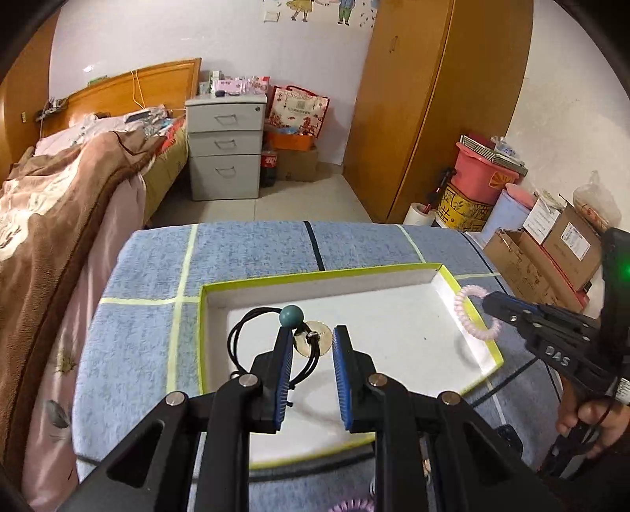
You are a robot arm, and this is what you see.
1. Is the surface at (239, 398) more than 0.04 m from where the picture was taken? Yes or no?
Yes.
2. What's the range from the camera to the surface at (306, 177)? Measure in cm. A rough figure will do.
152
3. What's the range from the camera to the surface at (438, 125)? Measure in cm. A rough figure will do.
78
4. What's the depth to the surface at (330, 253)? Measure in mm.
298
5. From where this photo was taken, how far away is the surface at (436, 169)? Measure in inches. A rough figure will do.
37
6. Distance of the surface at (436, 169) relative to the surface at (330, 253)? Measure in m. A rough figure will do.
0.94
